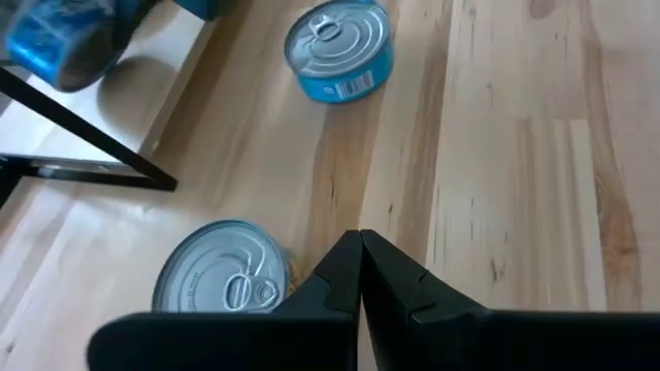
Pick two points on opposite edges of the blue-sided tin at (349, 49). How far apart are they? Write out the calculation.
Physical span: about 8.2 cm
Opposite edges: (285, 58), (392, 44)
Apparent span = sqrt((392 - 285)^2 + (58 - 44)^2) = 108 px
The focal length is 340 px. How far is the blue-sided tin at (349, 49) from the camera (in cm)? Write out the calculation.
Distance = focal length * physical span / apparent span = 340 * 8.2 / 108 = 25.8 cm
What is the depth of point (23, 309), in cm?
26.5
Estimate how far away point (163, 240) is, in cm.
25.6
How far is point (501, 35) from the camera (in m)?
0.251
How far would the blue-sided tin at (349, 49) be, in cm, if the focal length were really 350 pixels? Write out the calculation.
Distance = focal length * physical span / apparent span = 350 * 8.2 / 108 = 26.6 cm
